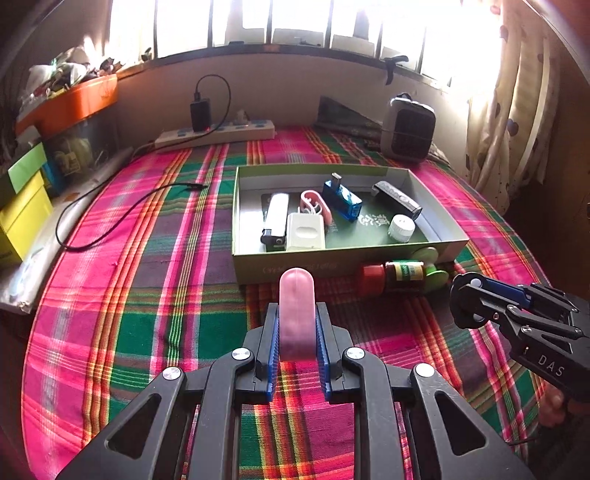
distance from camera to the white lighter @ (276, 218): 0.225 m
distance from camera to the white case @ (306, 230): 0.195 m
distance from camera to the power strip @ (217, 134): 0.393 m
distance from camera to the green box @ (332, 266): 0.180 m
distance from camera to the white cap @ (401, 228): 0.218 m
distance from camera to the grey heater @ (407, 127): 0.355 m
